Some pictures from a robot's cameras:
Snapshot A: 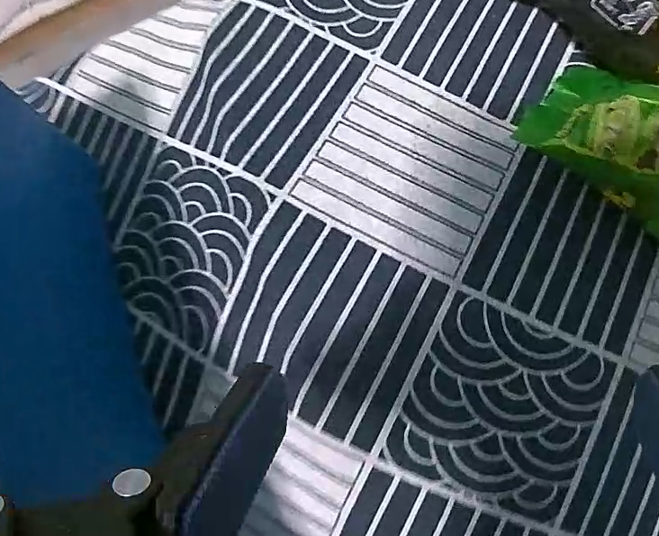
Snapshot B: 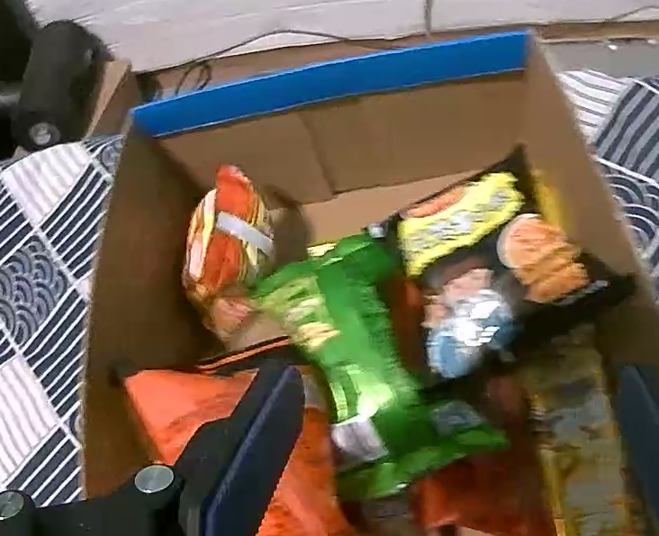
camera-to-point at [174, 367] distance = 29 centimeters
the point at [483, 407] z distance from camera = 22 centimeters
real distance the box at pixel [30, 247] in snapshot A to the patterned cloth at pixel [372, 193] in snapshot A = 13 centimeters
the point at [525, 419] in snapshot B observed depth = 23 centimeters
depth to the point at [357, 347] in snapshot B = 22 centimeters
